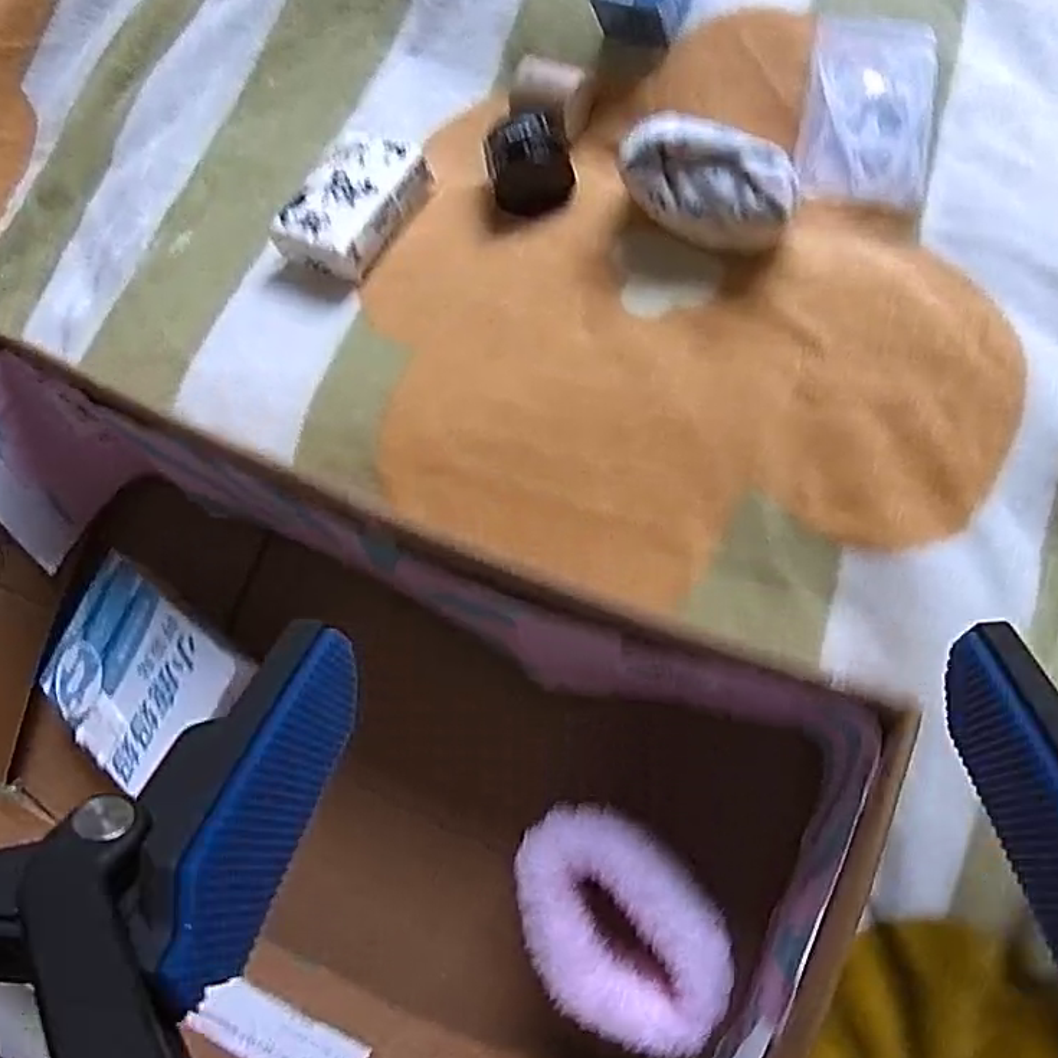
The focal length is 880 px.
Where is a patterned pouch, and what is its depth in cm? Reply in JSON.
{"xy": [708, 176], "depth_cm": 31.3}
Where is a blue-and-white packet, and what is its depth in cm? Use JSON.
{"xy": [123, 694], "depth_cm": 26.1}
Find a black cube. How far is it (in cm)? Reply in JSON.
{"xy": [529, 160], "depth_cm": 34.9}
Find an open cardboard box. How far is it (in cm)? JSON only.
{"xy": [451, 910], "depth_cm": 25.8}
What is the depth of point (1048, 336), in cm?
30.4
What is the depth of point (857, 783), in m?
0.197
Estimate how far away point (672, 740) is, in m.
0.272
